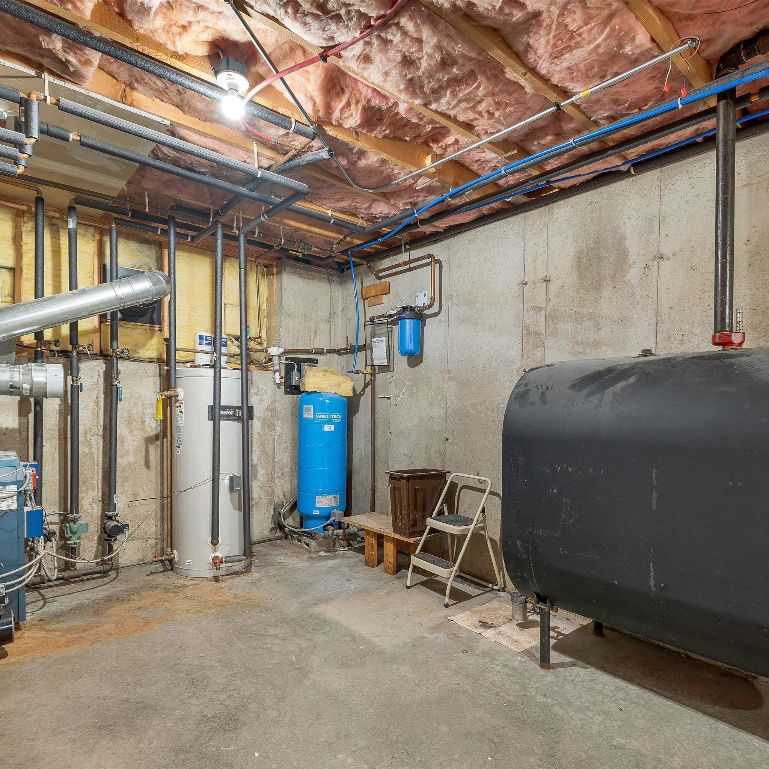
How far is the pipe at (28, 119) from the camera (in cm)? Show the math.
Edge pixels: (34, 91), (35, 140)
Real size ≈ 18.7 cm
Size in the image = sqrt((35 - 34)^2 + (140 - 91)^2) = 49 px
Focal length ≈ 480 px
Distance = focal length * real size / size in the image = 480 * 18.7 / 49 = 183.2 cm
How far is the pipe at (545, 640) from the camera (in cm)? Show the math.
Edge pixels: (543, 603), (546, 669)
Real size ≈ 28.3 cm
Size in the image = sqrt((546 - 543)^2 + (669 - 603)^2) = 66 px
Distance = focal length * real size / size in the image = 480 * 28.3 / 66 = 205.8 cm
